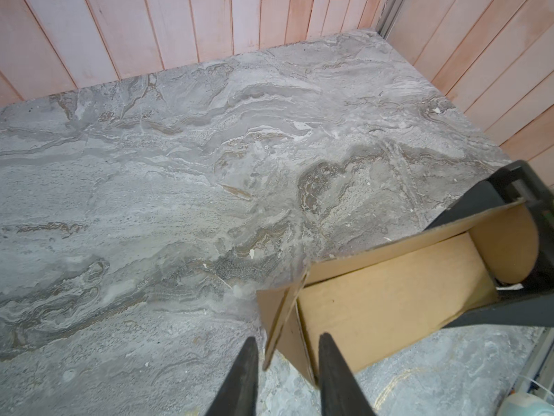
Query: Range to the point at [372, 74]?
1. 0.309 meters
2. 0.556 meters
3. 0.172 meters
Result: 2.
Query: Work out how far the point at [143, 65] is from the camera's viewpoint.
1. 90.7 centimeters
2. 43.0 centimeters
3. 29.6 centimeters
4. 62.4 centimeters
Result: 2.
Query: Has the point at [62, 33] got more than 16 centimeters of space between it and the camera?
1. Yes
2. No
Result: 1.
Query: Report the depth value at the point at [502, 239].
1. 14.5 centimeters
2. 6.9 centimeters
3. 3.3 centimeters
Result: 1.
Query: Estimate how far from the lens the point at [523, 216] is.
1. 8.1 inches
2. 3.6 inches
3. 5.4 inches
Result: 3.
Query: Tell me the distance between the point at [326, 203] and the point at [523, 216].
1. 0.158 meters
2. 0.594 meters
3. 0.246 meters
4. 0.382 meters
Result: 3.
